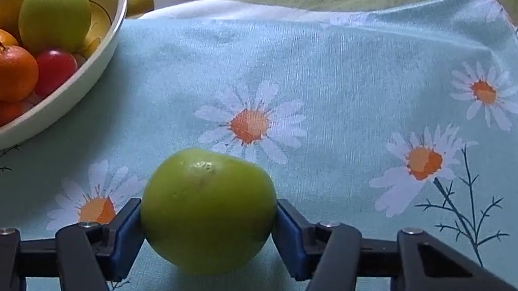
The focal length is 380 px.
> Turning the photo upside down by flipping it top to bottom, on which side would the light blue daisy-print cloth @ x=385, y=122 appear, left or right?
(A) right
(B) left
A
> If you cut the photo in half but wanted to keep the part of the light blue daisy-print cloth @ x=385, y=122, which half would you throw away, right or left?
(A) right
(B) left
B
